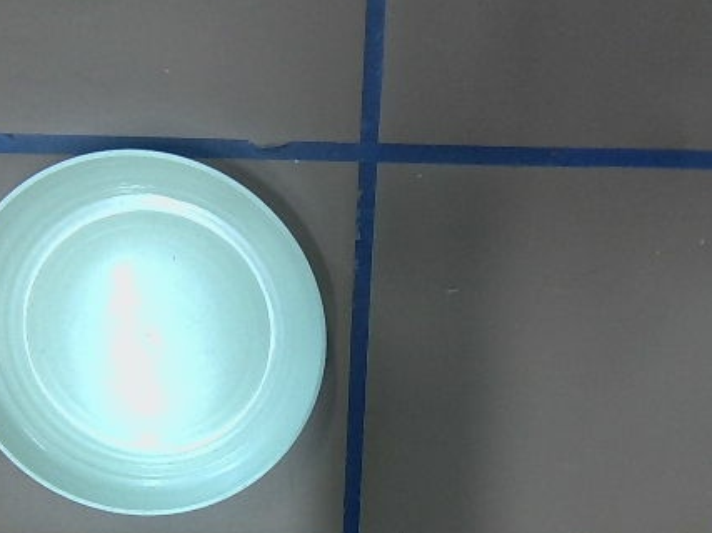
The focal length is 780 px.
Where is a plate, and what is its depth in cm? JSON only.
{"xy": [137, 317], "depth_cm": 42.6}
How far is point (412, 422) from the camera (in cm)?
45.6
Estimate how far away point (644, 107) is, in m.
0.41
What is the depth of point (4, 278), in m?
0.41
